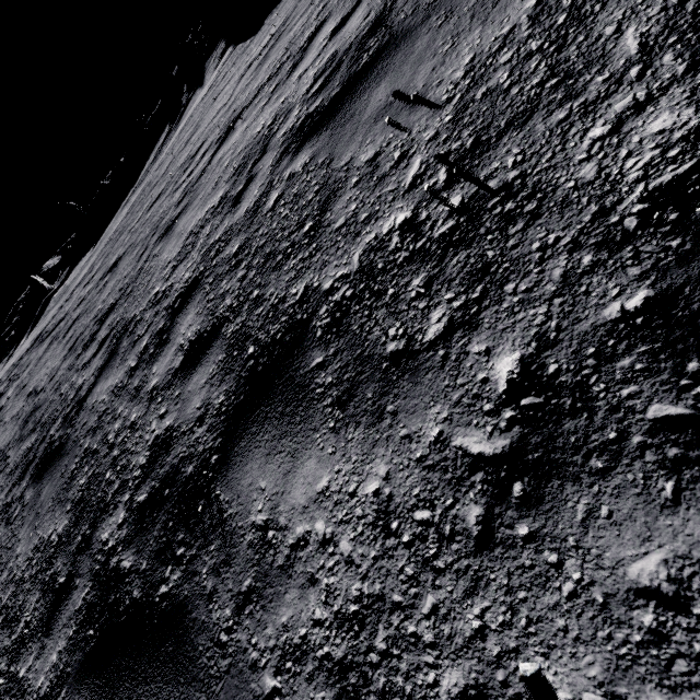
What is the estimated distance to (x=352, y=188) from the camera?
90.6 inches

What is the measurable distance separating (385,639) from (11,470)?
339 inches

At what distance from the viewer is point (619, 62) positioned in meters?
1.32

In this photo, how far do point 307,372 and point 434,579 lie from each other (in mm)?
1107

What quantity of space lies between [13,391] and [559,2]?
16.1m

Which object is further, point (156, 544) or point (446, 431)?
point (156, 544)

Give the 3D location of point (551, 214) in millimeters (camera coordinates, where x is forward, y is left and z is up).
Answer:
(1270, -732, 490)

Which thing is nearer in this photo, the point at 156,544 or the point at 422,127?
the point at 422,127

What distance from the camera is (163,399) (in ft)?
9.98

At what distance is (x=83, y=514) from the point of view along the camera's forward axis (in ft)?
10.7

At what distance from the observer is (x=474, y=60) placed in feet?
6.40

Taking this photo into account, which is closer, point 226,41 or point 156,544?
point 156,544

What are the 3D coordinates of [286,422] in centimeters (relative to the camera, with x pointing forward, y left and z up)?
(184, 34, -38)

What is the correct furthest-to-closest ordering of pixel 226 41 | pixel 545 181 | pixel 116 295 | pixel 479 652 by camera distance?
pixel 226 41 → pixel 116 295 → pixel 545 181 → pixel 479 652

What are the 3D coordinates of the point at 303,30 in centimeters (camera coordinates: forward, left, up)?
(552, 73, 505)

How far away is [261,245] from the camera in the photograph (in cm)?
292

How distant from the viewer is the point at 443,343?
1.37 metres

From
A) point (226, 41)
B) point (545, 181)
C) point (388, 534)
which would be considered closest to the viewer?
point (388, 534)

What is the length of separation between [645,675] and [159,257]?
6511mm

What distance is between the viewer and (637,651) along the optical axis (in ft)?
2.44

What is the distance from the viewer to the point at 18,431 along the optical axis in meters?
8.02

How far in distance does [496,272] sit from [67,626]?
377 cm

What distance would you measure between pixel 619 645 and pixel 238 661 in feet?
4.62
